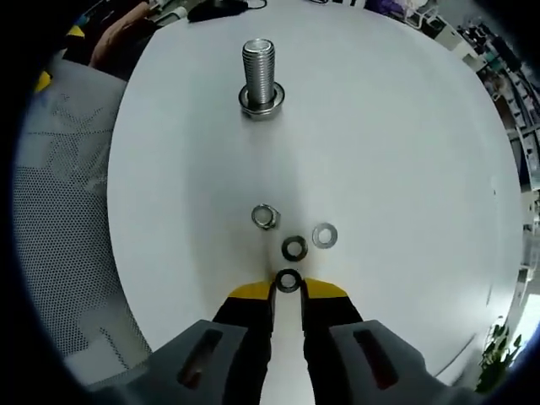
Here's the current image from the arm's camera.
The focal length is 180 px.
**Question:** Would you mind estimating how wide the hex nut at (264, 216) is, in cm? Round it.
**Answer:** Roughly 2 centimeters.

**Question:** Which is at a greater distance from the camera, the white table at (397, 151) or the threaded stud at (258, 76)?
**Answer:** The white table is further.

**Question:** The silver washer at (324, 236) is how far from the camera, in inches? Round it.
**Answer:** Depth: 5 inches.

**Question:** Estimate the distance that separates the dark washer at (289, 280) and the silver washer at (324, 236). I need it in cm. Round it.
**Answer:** It comes to 4 centimeters.

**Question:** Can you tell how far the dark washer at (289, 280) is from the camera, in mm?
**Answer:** Close to 125 millimeters.

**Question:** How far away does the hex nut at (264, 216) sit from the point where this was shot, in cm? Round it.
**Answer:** Roughly 13 centimeters.

